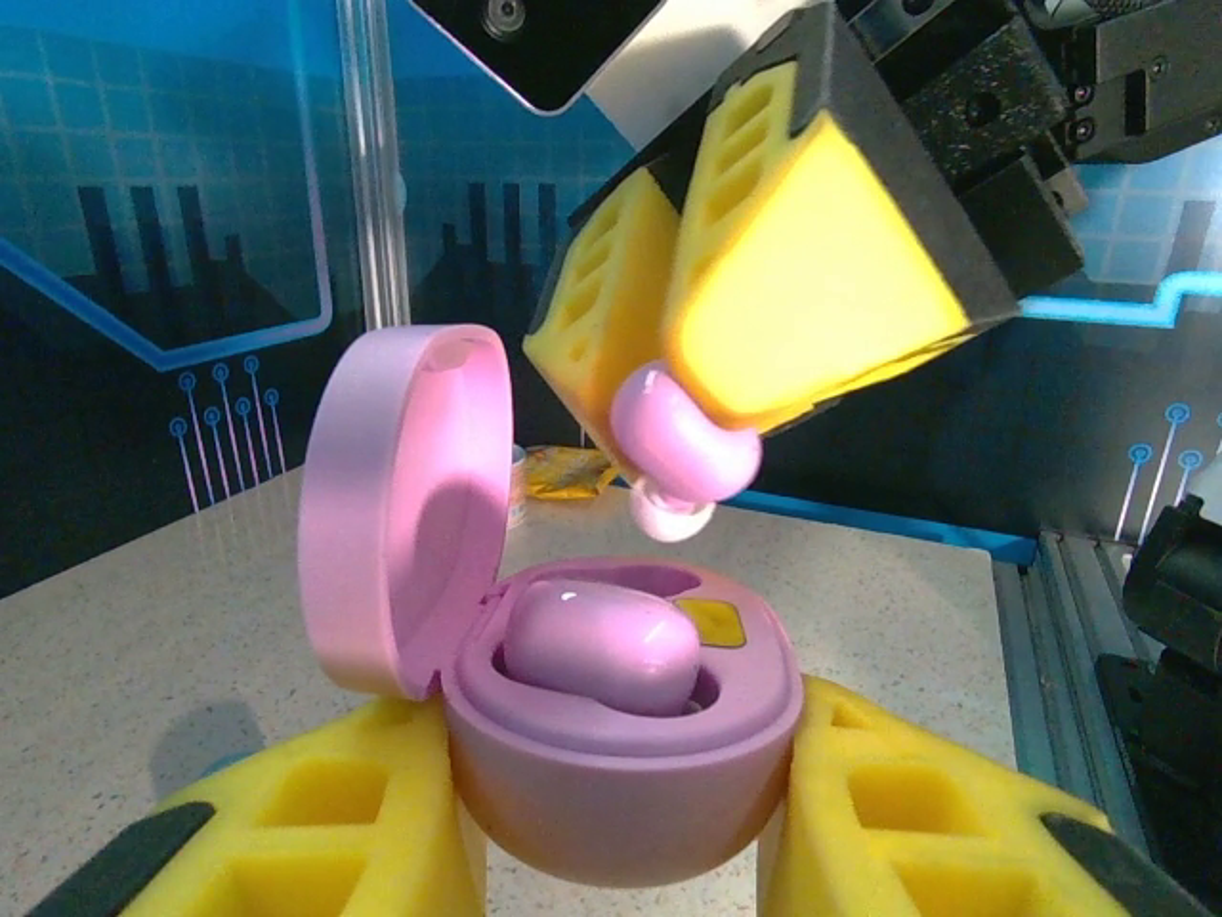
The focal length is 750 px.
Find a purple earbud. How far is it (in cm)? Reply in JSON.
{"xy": [613, 644], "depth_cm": 7.1}
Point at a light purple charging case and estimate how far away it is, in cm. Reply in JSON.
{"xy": [596, 793], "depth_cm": 6.4}
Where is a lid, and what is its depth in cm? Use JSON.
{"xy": [434, 425], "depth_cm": 9.7}
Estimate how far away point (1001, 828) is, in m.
0.067
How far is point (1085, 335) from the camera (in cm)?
63.0
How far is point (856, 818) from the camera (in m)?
0.065
